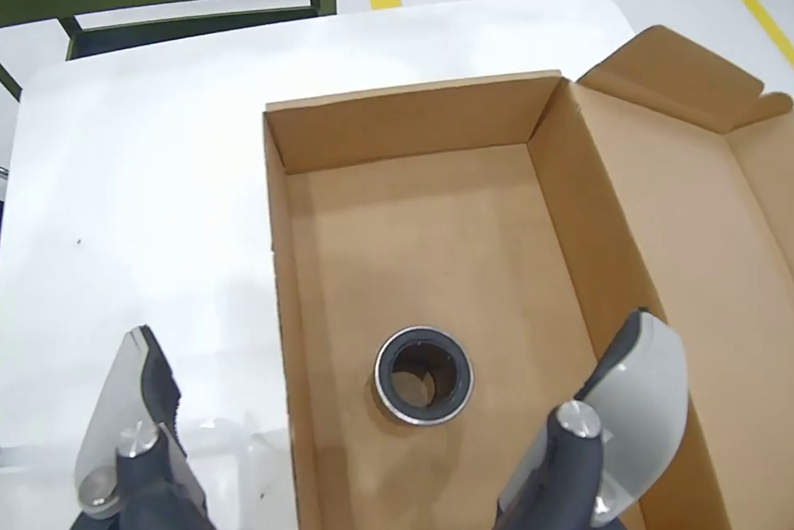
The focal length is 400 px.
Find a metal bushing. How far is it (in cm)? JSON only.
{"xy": [424, 358], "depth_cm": 22.7}
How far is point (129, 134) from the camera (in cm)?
33.2
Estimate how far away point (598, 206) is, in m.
0.251
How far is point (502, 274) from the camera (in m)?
0.287
